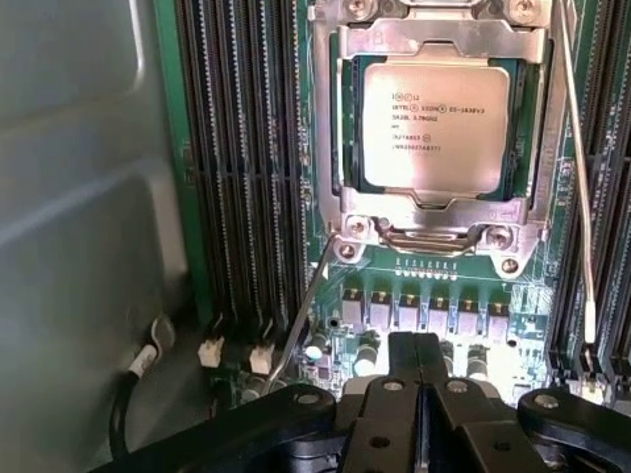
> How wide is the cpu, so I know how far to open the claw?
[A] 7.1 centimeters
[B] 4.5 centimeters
B
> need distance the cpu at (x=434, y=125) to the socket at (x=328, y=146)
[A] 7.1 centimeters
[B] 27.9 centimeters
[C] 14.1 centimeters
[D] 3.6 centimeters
D
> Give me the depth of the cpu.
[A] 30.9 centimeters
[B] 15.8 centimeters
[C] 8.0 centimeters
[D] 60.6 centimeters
B
